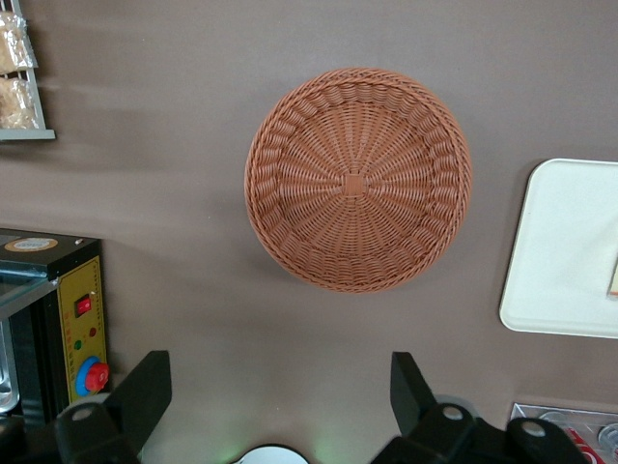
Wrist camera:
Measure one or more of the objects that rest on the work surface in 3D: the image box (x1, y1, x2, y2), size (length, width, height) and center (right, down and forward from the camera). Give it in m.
round wicker basket: [245, 68, 471, 293]; [0.285, 0.279, 0.060]; [0.061, -0.062, 0.512] m

